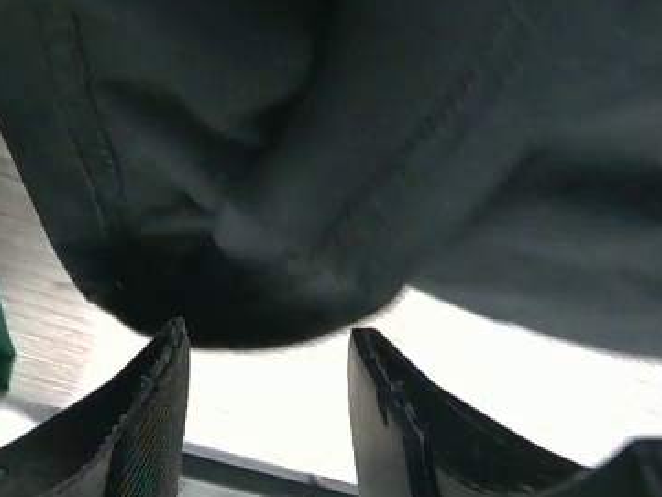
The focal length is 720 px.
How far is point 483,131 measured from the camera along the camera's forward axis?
115mm

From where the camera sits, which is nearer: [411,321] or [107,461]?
[107,461]

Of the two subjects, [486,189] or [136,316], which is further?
[136,316]

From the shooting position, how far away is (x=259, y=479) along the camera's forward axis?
0.332m

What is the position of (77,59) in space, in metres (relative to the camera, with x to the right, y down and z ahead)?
(-0.051, -0.038, 0.142)

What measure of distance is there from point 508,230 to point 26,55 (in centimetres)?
10.3

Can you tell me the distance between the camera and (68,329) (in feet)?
0.769

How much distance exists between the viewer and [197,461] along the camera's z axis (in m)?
0.320

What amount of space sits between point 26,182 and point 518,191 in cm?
10.9

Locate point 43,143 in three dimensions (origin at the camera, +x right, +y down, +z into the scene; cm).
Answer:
(-6.4, -2.3, 15.7)

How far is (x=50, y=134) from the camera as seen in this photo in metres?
0.156

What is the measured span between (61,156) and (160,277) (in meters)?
0.042

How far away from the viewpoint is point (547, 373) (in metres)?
0.242

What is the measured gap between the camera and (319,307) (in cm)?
16.3

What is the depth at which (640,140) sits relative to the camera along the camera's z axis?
0.134 meters

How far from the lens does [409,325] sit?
8.76 inches

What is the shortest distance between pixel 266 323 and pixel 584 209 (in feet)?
0.251

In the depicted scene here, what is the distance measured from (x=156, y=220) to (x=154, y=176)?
15mm

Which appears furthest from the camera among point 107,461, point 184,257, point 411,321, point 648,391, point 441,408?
point 648,391

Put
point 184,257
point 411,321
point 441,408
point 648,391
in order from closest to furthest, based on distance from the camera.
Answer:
point 441,408
point 184,257
point 411,321
point 648,391

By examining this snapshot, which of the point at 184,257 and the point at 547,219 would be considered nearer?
the point at 547,219

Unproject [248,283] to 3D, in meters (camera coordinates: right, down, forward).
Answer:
(-0.020, 0.008, 0.172)

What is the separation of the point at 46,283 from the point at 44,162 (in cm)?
6.5
